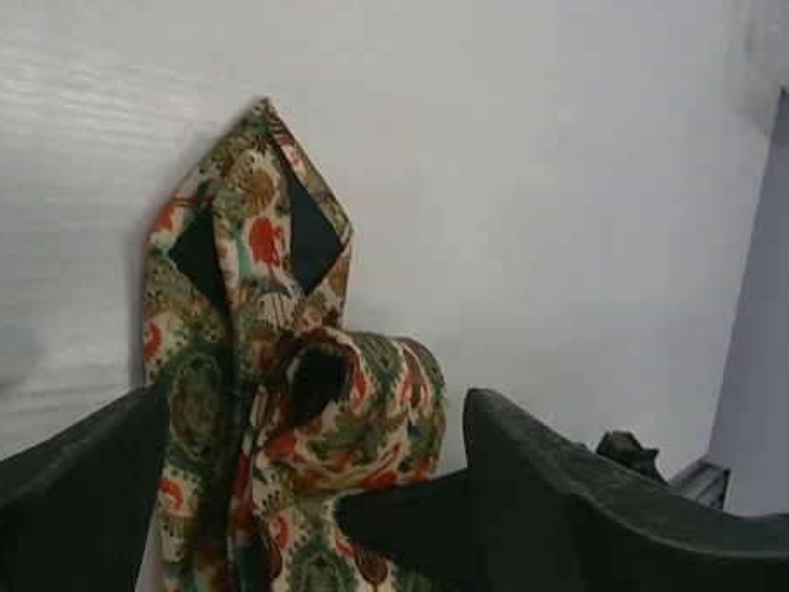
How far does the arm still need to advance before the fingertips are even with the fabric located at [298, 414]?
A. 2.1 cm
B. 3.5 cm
A
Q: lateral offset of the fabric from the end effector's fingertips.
Left by 0.6 cm
